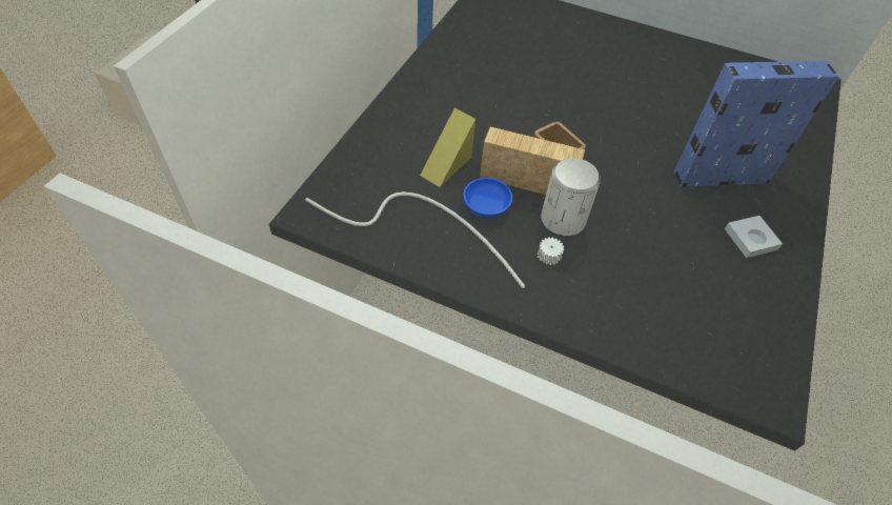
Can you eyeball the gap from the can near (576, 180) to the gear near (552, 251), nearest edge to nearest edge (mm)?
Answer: Approx. 24 mm.
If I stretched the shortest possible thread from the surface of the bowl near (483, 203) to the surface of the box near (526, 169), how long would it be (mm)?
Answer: Approx. 17 mm.
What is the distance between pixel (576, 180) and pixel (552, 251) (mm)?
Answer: Approx. 115 mm.
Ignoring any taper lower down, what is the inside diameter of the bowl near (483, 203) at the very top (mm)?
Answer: Approx. 76 mm.
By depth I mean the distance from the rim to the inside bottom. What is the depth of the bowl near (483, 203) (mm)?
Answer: Approx. 19 mm.
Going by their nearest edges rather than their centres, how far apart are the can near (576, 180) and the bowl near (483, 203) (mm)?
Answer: Approx. 52 mm.
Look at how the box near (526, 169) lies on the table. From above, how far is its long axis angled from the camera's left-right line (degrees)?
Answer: Approx. 18°.
